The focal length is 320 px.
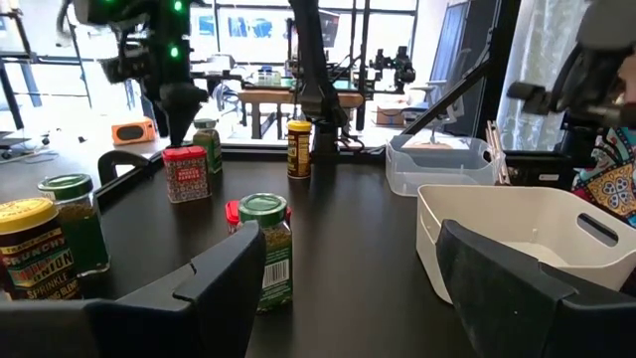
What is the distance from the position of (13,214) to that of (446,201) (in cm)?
47.1

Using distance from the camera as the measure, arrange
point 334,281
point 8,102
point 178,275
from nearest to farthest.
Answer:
point 178,275
point 334,281
point 8,102

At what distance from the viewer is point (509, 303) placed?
71 millimetres

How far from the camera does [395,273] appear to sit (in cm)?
40.2

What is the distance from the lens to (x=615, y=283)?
0.320 meters

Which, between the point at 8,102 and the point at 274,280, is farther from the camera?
the point at 8,102

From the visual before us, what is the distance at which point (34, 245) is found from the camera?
299mm

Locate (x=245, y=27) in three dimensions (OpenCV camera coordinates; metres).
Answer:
(-0.756, -1.563, 3.231)

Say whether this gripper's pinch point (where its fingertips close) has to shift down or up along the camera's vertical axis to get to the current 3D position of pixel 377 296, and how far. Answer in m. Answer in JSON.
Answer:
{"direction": "down", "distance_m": 0.110}

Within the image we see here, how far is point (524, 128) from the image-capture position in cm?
226.1

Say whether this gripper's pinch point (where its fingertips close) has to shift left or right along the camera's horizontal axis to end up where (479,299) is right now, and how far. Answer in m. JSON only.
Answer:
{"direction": "right", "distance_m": 0.031}

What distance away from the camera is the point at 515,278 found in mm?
69

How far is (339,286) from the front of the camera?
14.82 inches

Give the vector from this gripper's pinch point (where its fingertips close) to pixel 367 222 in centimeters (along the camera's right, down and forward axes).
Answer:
(6.5, 4.5, 41.0)

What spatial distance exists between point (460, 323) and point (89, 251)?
16.29 inches

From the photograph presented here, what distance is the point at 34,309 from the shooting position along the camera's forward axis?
3.5cm

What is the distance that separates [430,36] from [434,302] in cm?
349.2

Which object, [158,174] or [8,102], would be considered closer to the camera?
[158,174]

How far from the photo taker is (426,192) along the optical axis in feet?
1.408

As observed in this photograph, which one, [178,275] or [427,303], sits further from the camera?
[427,303]

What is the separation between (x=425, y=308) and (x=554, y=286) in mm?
313

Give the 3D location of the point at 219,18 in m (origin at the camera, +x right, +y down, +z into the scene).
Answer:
(-1.016, -1.635, 3.189)

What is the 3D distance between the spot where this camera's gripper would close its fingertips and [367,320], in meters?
0.254

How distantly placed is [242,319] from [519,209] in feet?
1.579

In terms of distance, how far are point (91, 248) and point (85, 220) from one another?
3.5 cm

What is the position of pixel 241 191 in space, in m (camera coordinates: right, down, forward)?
(-0.151, 0.018, 0.617)

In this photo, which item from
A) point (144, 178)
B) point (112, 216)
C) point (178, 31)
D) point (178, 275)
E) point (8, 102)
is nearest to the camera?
point (178, 275)
